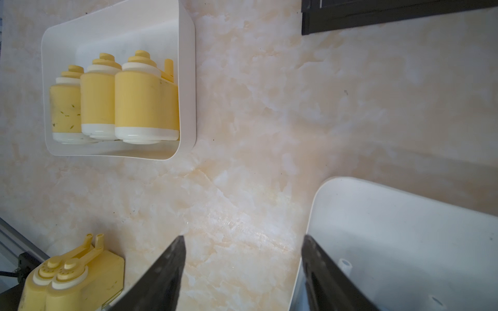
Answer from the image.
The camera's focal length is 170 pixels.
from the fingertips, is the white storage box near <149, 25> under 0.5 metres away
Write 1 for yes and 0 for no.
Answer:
1
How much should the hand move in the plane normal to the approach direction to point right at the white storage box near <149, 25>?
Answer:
0.141 metres left, 0.127 metres up
